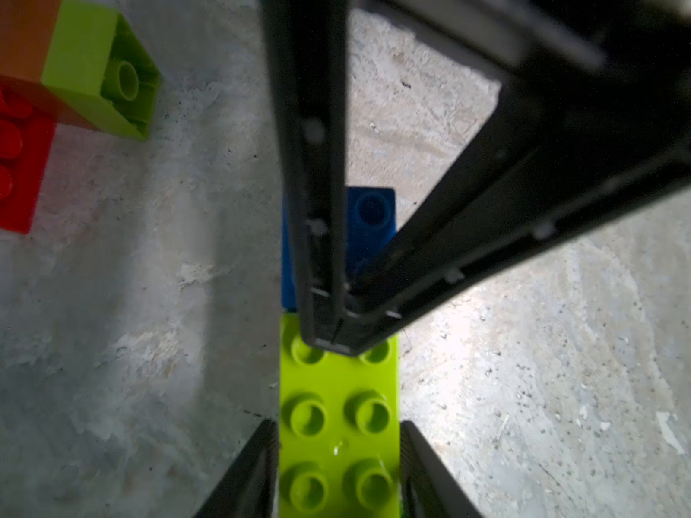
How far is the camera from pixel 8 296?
117 millimetres

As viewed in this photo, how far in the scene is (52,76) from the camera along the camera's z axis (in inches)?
3.85

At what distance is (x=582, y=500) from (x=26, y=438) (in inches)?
9.84

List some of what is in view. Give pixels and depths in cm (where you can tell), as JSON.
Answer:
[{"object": "lime brick", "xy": [340, 444], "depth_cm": 7.6}, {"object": "blue brick", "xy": [369, 215]}]

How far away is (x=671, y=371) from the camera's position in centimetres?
15.3

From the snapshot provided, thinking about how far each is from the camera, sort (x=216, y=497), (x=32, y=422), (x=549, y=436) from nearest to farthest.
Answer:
(x=216, y=497)
(x=32, y=422)
(x=549, y=436)

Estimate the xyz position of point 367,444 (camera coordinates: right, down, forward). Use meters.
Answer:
(0.006, 0.046, 0.077)

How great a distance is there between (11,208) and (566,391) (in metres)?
0.26

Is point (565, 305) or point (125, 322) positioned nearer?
point (125, 322)

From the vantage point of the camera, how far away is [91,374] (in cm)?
11.9

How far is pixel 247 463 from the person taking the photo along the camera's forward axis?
0.229ft

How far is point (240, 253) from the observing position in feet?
0.43

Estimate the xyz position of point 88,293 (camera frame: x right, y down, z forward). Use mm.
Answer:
(-111, 14, 121)

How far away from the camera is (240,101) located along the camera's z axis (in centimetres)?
13.6

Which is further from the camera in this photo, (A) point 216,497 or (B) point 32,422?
(B) point 32,422

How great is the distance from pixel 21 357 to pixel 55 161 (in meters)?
0.08

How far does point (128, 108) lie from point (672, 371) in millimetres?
287

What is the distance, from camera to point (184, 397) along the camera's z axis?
123 mm
